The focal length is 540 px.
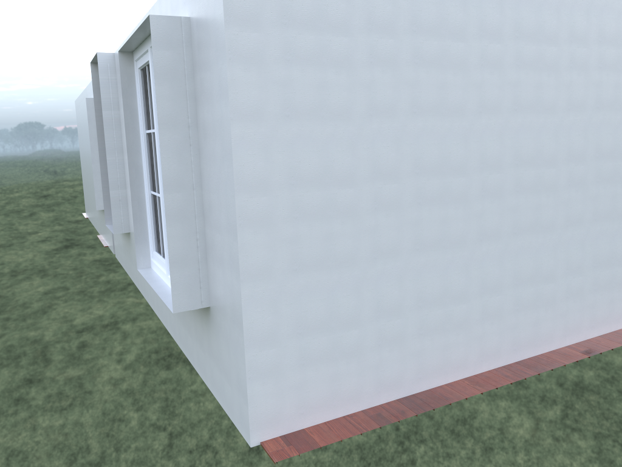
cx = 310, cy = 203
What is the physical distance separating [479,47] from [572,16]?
100 cm

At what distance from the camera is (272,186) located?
10.5 feet

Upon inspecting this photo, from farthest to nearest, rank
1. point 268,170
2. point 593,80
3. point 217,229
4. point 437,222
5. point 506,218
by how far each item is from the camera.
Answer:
1. point 593,80
2. point 506,218
3. point 437,222
4. point 217,229
5. point 268,170

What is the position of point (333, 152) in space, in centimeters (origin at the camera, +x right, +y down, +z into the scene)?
(14, -31, 335)

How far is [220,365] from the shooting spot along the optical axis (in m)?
3.72

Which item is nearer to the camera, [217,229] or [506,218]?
[217,229]

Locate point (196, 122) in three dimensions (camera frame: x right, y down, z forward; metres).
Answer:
(-0.78, -0.55, 3.65)

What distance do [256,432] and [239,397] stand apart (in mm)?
241

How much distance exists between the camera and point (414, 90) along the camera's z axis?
3586mm

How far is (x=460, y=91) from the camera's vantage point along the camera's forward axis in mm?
3765

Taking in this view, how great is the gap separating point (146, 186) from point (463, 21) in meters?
3.06

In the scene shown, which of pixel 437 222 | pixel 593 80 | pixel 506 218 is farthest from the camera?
pixel 593 80

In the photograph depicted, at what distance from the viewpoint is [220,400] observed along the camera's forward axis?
3822mm

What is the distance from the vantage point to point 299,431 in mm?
3413

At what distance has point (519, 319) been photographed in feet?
13.9

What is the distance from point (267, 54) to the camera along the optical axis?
310 centimetres

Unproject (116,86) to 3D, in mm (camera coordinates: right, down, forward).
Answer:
(-2483, -1500, 6882)

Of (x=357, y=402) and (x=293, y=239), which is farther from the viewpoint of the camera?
(x=357, y=402)

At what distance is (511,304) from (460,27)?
2123 mm

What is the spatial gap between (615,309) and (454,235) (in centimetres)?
206

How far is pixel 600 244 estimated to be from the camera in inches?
182

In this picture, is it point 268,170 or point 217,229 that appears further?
point 217,229

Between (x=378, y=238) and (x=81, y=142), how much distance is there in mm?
11847
